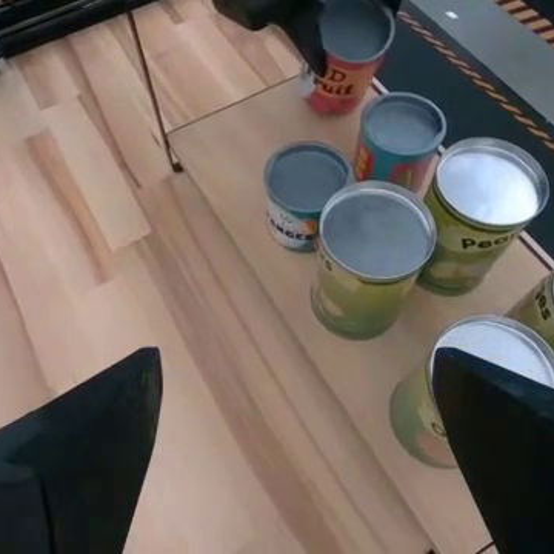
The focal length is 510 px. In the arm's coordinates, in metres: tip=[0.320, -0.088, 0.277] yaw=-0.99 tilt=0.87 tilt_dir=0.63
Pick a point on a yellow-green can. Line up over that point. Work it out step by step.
Yellow-green can: at (488, 191)
Where the gripper would land: (294, 503)
Error right in the image ≈ 0.123 m
Error up in the image ≈ 0.164 m
Image right, in the arm's axes = (cos(yaw), sin(yaw)) = (cos(-0.99), sin(-0.99)) = (0.549, -0.836)
Image up, in the arm's axes = (-sin(yaw), cos(yaw)) = (0.836, 0.549)
Move = error right × image right + error up × image up = 0.123 × (0.549, -0.836) + 0.164 × (0.836, 0.549) = (0.205, -0.013) m
Goal = tip + move = (0.320, -0.088) + (0.205, -0.013) = (0.525, -0.101) m
Length of the move = √(0.205² + (-0.013)²) = 0.205 m
Lined up before the move (within 0.02 m)? 0.205 ≥ 0.02, so no
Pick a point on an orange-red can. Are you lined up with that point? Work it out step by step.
Orange-red can: at (348, 83)
Where the gripper would land: (294, 503)
Error right in the image ≈ 0.052 m
Error up in the image ≈ 0.303 m
Image right, in the arm's axes = (cos(yaw), sin(yaw)) = (cos(-0.99), sin(-0.99)) = (0.549, -0.836)
Image up, in the arm's axes = (-sin(yaw), cos(yaw)) = (0.836, 0.549)
Move = error right × image right + error up × image up = 0.052 × (0.549, -0.836) + 0.303 × (0.836, 0.549) = (0.282, 0.123) m
Goal = tip + move = (0.320, -0.088) + (0.282, 0.123) = (0.602, 0.035) m
Length of the move = √(0.282² + 0.123²) = 0.308 m
Lined up (within 0.02 m)? 0.308 ≥ 0.02, so no
